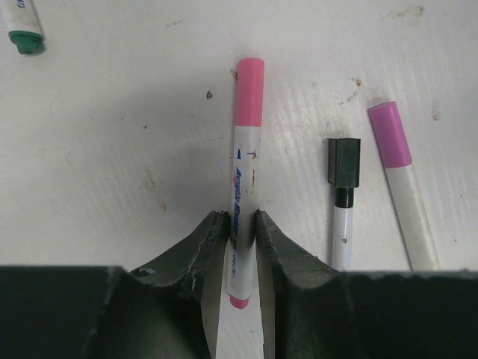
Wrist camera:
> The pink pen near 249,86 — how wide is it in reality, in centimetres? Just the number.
1
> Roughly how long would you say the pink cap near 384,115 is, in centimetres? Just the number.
3
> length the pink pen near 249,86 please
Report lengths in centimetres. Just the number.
12
